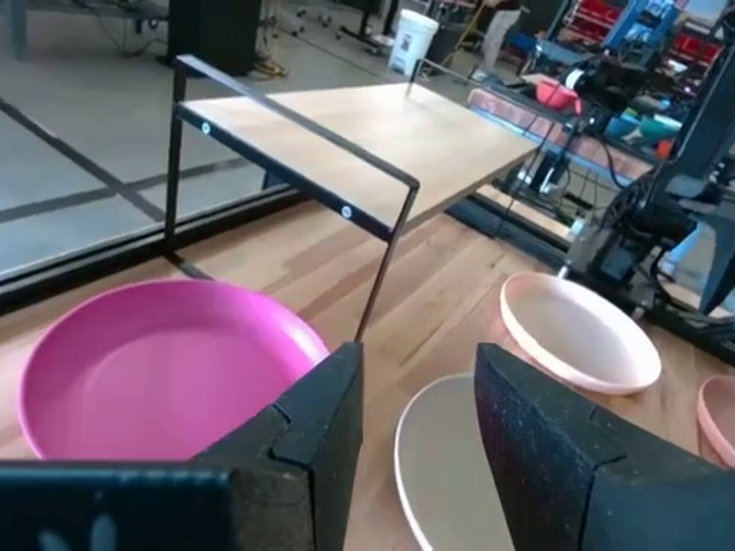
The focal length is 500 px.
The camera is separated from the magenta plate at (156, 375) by 34.2 cm.
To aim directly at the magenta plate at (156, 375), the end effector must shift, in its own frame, down.
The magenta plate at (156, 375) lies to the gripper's left.
